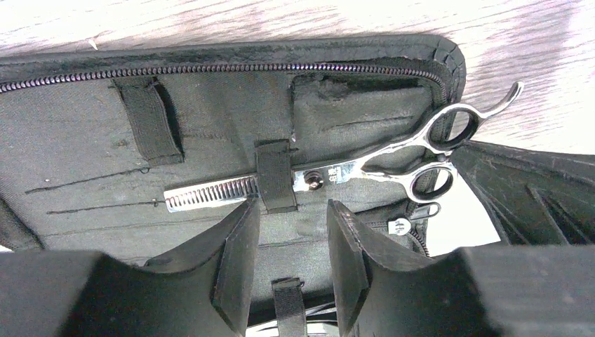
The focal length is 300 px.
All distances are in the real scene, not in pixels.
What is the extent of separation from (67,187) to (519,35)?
0.212 m

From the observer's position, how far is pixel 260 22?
112 millimetres

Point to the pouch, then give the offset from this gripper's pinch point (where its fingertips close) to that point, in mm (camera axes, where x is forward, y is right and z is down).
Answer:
(211, 105), offset (-28, -31, -44)

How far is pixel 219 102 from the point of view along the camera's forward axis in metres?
0.121

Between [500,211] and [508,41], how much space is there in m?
0.073

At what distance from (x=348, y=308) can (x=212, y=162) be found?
0.086 metres

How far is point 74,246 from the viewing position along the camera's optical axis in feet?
0.529

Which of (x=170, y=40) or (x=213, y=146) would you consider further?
(x=213, y=146)

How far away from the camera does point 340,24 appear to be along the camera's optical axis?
11.6 centimetres

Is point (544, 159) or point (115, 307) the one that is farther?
point (544, 159)

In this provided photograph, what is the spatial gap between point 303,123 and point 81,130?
3.60 inches

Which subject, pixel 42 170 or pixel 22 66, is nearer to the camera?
pixel 22 66

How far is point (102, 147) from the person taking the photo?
0.129m

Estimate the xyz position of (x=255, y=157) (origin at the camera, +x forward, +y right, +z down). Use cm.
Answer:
(13.9, -1.9, -0.5)

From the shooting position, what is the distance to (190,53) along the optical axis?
0.110 metres

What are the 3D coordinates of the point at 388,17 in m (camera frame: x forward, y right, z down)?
(0.117, 0.035, -0.059)

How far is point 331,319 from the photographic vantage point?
0.211m

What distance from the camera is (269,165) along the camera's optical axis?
13.8cm
